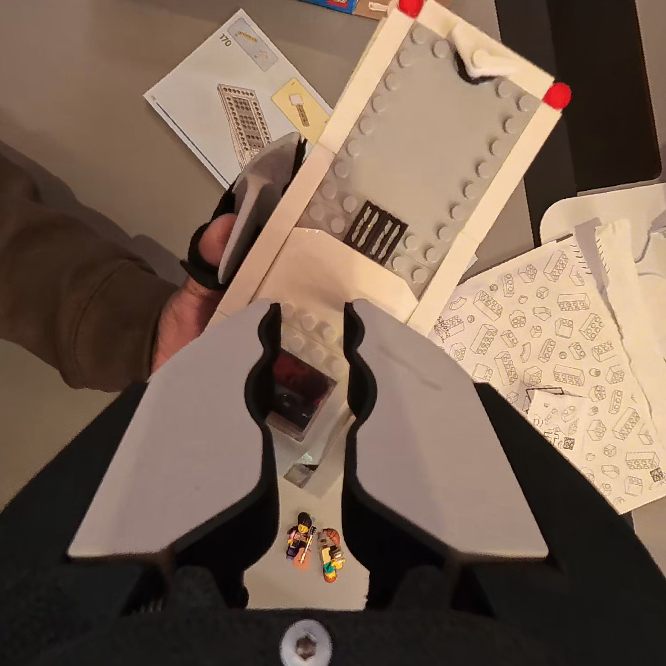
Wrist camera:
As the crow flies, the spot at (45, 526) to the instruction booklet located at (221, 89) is 45 cm.
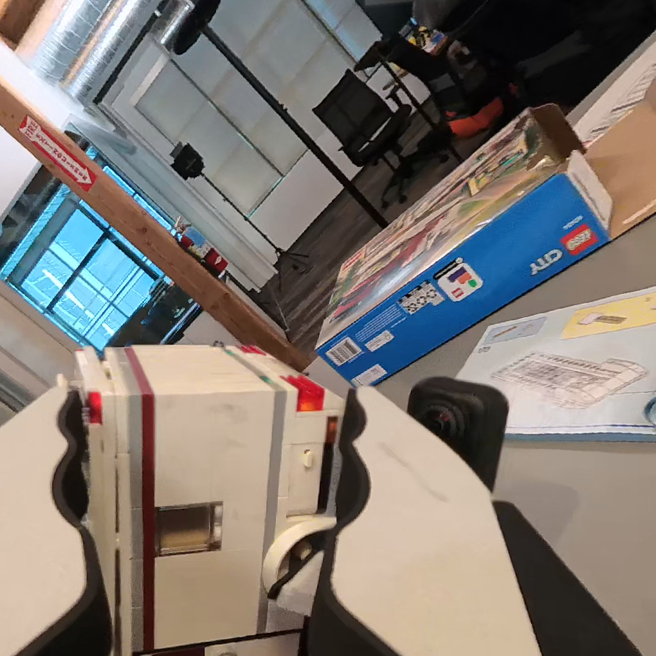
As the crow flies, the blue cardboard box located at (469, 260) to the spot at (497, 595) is 47 cm.
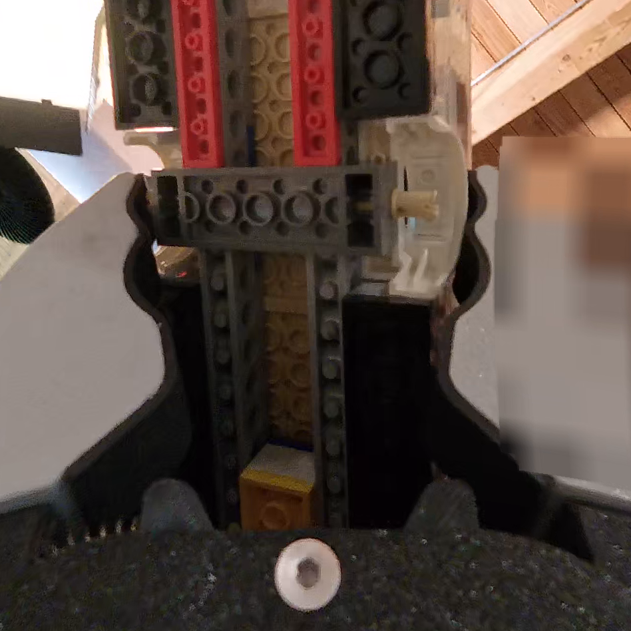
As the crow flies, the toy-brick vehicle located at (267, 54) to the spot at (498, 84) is 232 cm.
